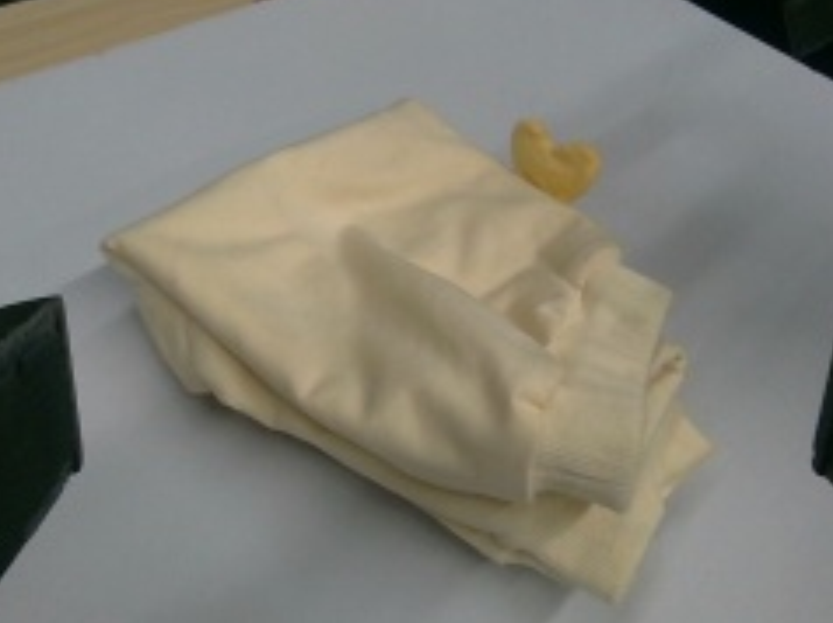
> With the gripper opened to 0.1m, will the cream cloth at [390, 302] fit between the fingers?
No
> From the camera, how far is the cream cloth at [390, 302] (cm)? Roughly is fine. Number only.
26
